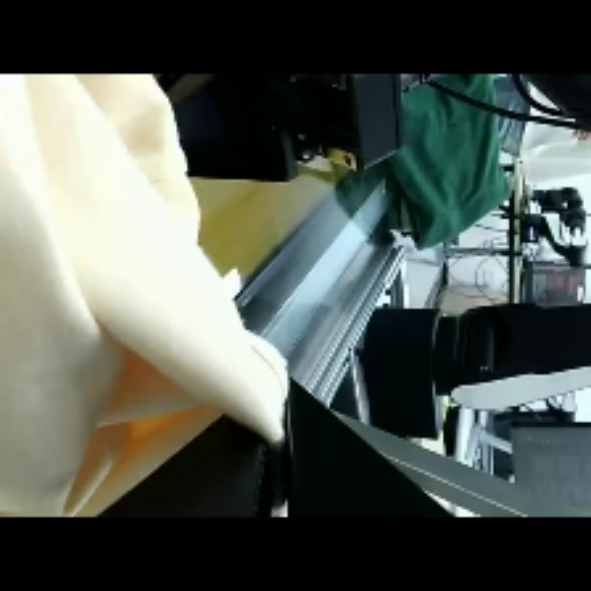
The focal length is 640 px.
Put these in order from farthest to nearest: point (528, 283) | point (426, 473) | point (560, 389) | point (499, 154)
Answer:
point (528, 283), point (499, 154), point (560, 389), point (426, 473)

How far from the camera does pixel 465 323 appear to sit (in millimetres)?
638

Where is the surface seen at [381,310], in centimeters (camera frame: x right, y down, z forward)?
(11.4, 0.5, 68.3)

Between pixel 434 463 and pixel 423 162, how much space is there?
418mm

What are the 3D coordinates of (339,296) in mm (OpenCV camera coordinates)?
(63, -9, 627)

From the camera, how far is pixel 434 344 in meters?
0.629

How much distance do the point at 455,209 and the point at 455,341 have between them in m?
0.252

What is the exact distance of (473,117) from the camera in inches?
30.14

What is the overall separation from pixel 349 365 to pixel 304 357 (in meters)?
0.087

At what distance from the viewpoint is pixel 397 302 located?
0.823 metres

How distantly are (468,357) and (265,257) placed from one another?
236 mm

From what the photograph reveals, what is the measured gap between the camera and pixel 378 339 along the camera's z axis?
654mm

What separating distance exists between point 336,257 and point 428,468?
0.242 m

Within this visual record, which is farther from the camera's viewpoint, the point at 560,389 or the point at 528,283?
the point at 528,283

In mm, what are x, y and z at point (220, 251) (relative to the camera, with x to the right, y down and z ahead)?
(-40, -39, 461)

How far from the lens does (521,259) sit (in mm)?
2804

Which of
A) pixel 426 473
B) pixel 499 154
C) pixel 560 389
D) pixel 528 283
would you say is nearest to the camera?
pixel 426 473

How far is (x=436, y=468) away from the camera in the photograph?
0.449 m

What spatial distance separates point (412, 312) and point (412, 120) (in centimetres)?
22.5

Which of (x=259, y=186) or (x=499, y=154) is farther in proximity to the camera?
(x=499, y=154)

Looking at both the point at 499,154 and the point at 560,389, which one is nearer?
the point at 560,389

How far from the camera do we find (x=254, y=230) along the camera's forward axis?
0.510m

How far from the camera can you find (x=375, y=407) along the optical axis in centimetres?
67.8
